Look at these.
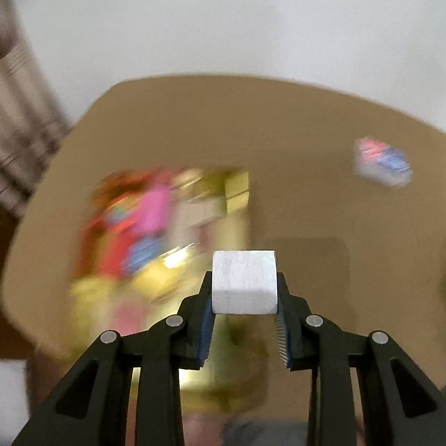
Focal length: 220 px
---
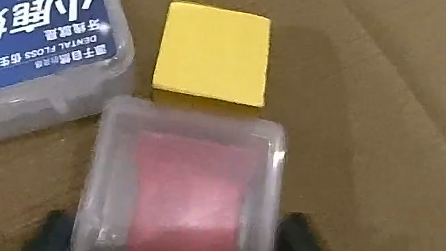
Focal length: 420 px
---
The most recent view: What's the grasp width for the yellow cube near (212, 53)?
2.7 cm
